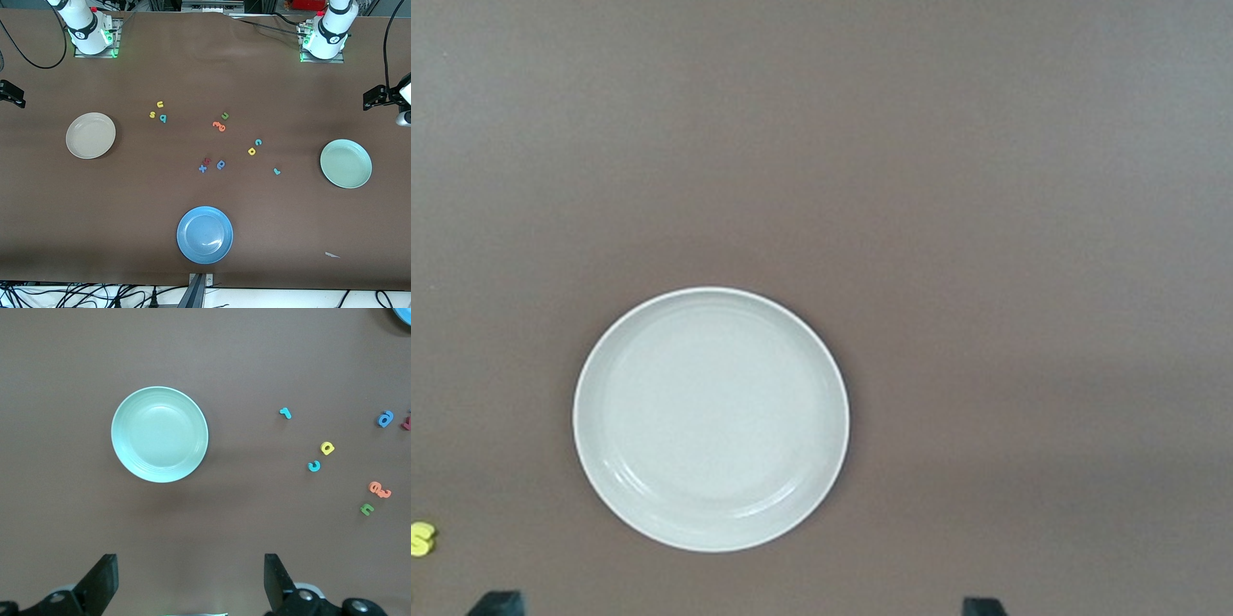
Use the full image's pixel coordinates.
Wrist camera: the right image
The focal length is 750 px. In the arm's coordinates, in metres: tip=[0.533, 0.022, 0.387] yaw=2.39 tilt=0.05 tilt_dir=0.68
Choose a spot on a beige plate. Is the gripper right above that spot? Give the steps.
Beige plate: at (711, 419)
Where the gripper would land: (782, 340)
Gap right in the picture ≈ -0.054 m
Gap up in the picture ≈ -0.060 m
Picture right, in the arm's axes = (cos(yaw), sin(yaw)) = (cos(2.39), sin(2.39)) = (-0.731, 0.683)
Picture up, in the arm's axes = (-sin(yaw), cos(yaw)) = (-0.683, -0.731)
Move = gap right × picture right + gap up × picture up = -0.054 × (-0.731, 0.683) + (-0.060) × (-0.683, -0.731) = (0.080, 0.007) m
Target = tip + move = (0.533, 0.022) + (0.080, 0.007) = (0.613, 0.029) m
Distance to move = √(0.080² + 0.007²) = 0.080 m
Lined up (within 0.02 m)? 0.080 ≥ 0.02, so no
